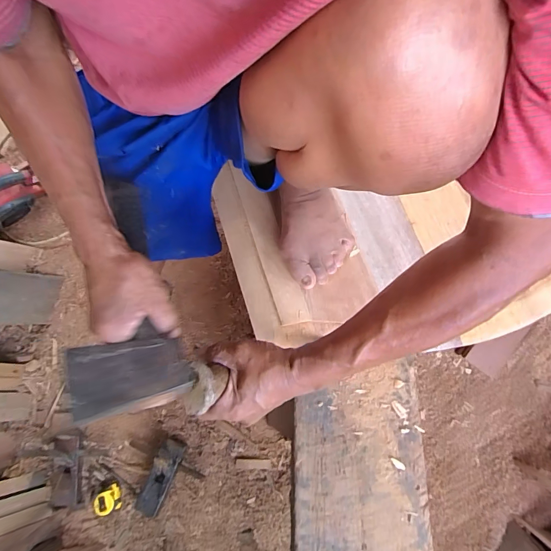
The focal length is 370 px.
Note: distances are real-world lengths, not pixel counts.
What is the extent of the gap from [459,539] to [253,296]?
2.426ft

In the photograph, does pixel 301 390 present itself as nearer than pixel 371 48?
No

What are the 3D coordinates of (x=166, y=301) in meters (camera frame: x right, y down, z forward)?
(-0.117, 0.028, 0.391)

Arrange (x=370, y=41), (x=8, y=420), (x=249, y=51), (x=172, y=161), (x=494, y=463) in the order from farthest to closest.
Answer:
(x=8, y=420) → (x=494, y=463) → (x=172, y=161) → (x=249, y=51) → (x=370, y=41)

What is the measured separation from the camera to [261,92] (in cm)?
22.7

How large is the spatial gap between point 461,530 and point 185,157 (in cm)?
93.9

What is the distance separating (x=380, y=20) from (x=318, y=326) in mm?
435

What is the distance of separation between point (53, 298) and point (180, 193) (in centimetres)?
83.1

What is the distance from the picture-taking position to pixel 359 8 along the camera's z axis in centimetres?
15.5

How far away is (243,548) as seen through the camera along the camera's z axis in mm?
911

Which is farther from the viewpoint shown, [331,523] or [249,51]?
[331,523]

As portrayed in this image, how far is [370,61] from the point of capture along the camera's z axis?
15.9 centimetres

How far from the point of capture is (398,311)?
1.051 ft

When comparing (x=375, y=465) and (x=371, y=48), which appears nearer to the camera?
(x=371, y=48)

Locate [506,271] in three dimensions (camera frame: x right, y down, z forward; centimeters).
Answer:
(17.1, -0.3, 27.0)

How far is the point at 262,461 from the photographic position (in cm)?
99.1

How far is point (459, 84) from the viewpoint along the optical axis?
16.5 cm

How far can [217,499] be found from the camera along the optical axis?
38.16 inches

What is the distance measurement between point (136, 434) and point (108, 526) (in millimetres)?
224

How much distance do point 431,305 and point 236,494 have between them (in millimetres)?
895

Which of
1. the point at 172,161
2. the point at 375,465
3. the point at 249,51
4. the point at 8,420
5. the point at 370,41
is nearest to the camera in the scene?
the point at 370,41

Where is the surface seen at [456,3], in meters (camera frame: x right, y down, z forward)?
(0.074, -0.112, 0.150)

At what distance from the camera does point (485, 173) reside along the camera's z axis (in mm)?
215
